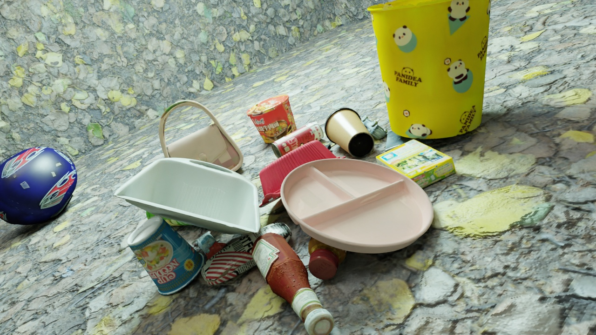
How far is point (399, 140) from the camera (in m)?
0.911
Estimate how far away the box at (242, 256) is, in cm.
71.2
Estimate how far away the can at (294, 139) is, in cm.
111.6
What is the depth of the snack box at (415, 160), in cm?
78.1
